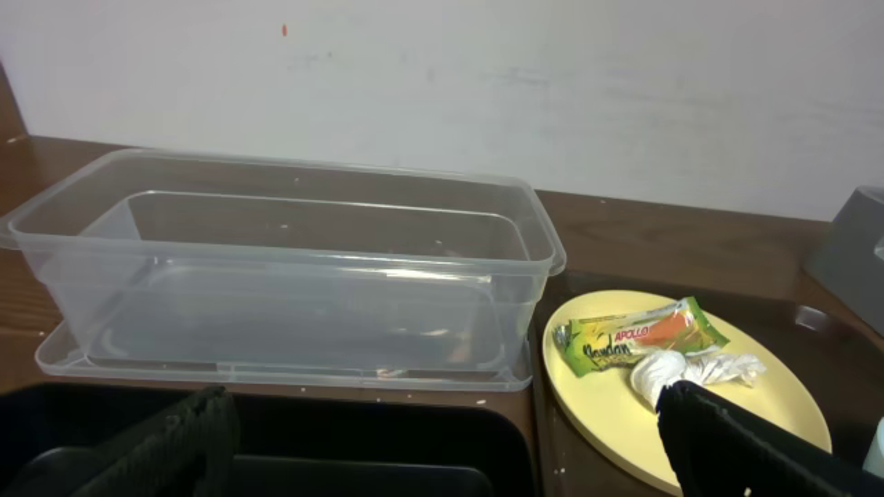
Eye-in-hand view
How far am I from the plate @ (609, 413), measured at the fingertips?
Something like 25 centimetres.
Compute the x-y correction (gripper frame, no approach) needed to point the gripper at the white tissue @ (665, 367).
The alignment correction needed for the white tissue @ (665, 367) in the end effector's frame is 15 centimetres to the right and 13 centimetres down.
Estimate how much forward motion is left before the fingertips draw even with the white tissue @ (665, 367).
Close to 17 centimetres.
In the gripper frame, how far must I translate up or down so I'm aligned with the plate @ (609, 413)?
The TCP, moving up or down in the gripper's frame to center on the plate @ (609, 413), needs to go 16 centimetres down.
